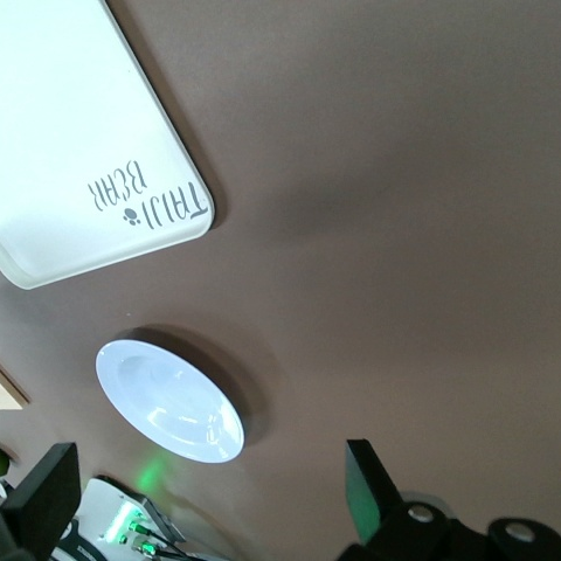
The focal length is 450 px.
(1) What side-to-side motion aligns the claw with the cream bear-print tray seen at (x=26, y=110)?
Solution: left 7.7 inches
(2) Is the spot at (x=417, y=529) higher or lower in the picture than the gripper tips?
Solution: lower
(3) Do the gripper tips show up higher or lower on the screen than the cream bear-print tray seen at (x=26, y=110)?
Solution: lower
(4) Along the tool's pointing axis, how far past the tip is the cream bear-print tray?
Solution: 11.6 inches
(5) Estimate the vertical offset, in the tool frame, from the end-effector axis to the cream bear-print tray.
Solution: up 7.6 inches
